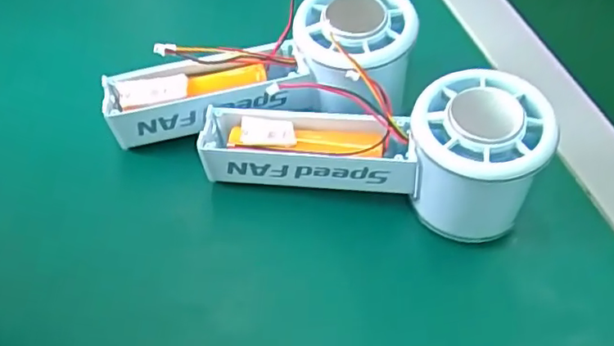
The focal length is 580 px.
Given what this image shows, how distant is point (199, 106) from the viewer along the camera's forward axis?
27.4 centimetres

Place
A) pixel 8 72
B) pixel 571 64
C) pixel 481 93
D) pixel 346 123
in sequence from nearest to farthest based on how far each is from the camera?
pixel 481 93
pixel 346 123
pixel 8 72
pixel 571 64

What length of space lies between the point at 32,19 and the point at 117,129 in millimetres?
148

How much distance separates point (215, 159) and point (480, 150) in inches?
4.55

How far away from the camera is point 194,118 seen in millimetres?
281

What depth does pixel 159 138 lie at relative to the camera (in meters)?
0.287

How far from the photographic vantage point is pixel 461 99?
0.240 metres

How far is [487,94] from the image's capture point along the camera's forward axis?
23.7cm

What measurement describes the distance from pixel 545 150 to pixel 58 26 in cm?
30.3

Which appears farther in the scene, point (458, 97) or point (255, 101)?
point (255, 101)

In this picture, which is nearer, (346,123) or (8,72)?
(346,123)

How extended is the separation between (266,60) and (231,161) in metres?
0.057

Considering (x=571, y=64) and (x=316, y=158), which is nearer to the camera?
(x=316, y=158)

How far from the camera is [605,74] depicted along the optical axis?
28.73 inches

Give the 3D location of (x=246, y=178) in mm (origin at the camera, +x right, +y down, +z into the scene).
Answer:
(-28, 3, 273)

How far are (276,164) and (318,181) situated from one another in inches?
0.88

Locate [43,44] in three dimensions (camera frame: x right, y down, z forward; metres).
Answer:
(-0.164, -0.080, 0.362)

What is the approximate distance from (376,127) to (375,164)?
0.74 inches

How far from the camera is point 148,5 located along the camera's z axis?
39.6 centimetres

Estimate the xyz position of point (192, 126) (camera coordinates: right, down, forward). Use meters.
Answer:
(-0.056, -0.023, 0.285)

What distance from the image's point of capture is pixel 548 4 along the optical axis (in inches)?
25.11

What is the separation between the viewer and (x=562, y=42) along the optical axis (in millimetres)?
687

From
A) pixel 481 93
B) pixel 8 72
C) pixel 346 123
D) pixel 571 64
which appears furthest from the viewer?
pixel 571 64
